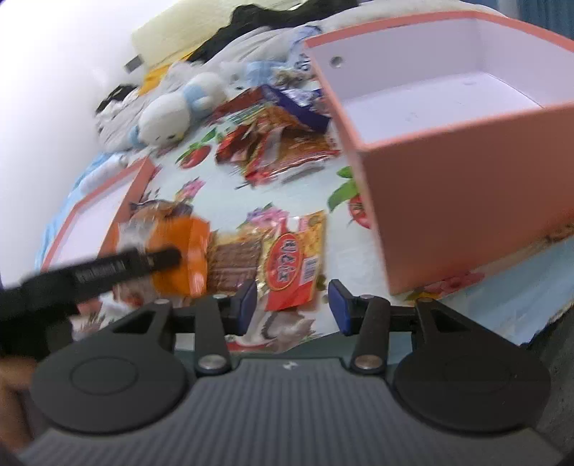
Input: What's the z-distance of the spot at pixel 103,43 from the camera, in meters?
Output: 1.398 meters
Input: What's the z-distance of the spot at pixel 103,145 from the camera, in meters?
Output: 0.851 meters
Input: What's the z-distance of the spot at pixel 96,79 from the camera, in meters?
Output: 1.538 meters
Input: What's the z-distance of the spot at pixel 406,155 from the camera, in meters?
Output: 0.090 meters
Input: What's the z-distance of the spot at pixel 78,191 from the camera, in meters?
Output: 0.733 meters
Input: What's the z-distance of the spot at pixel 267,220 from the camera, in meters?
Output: 0.272 meters
